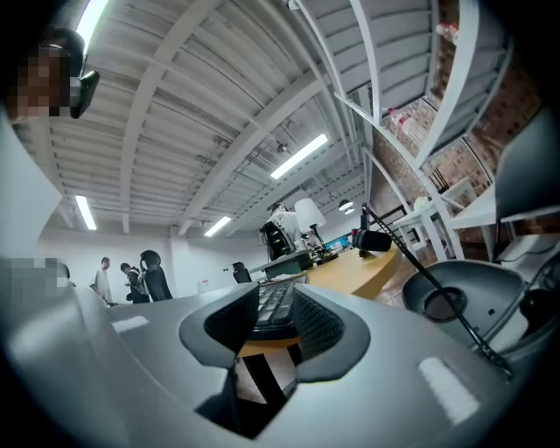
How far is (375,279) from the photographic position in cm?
15.8

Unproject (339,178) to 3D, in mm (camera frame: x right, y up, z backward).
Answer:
(1983, 1464, -4086)

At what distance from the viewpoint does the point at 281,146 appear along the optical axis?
1905 millimetres

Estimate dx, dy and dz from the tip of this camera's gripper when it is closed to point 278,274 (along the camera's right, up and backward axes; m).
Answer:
(0.002, -0.240, -0.604)

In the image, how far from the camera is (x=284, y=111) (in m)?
1.551

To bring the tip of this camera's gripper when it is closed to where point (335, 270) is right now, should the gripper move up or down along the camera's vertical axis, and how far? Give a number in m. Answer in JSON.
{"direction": "down", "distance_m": 0.084}

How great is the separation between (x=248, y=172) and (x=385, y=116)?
2.703 metres

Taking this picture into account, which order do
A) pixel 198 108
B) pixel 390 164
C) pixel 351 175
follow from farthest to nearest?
pixel 351 175
pixel 390 164
pixel 198 108

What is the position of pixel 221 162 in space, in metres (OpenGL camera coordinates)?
(-1.050, 1.086, -2.185)

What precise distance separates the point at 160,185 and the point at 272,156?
2481 mm

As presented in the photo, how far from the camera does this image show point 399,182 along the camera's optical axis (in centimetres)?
202.5

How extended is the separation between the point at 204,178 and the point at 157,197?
1.244 meters

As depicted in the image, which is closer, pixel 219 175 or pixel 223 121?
pixel 223 121

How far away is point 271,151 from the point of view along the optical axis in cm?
255.2

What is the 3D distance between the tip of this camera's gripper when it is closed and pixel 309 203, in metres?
0.702

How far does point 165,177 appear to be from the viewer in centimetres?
207.0

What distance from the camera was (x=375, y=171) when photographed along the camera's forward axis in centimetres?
302.3

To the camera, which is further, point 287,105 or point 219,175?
point 219,175

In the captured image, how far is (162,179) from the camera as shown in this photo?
81.81 inches

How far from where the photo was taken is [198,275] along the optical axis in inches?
141.45

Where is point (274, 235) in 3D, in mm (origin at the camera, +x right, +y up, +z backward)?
(-55, -148, -1396)

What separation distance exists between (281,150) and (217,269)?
4117 mm

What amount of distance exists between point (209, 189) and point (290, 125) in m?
1.990

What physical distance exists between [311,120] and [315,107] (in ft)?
0.887

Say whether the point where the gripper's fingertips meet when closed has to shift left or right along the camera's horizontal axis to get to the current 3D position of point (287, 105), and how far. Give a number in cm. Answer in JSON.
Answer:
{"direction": "right", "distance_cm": 11.5}

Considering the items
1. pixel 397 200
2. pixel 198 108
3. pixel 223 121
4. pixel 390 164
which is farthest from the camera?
pixel 397 200

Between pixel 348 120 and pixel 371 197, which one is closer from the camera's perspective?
pixel 348 120
